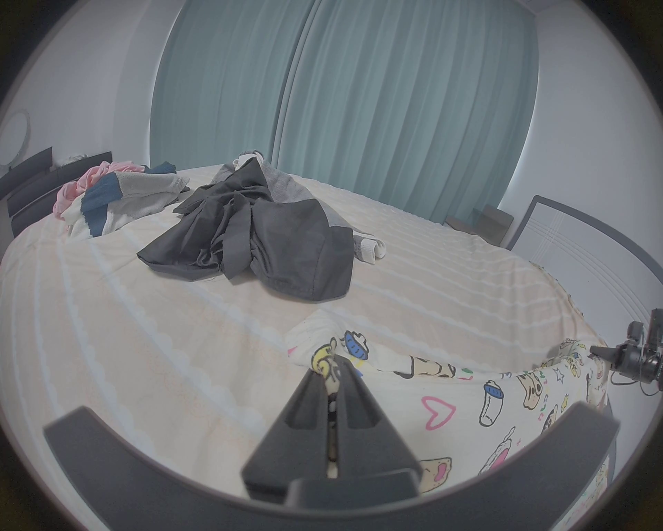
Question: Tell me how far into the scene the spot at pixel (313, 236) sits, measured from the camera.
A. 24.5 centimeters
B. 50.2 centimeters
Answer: A

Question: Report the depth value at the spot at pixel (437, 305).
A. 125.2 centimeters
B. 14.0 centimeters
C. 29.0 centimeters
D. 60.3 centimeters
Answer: C

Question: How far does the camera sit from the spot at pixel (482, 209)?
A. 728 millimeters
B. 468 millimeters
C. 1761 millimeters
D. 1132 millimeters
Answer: D

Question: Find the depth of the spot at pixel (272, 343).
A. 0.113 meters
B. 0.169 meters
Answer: B

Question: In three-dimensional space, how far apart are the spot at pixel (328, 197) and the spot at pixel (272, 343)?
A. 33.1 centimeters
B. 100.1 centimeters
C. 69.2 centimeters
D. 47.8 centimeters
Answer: C

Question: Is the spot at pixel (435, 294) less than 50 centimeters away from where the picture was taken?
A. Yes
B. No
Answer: A

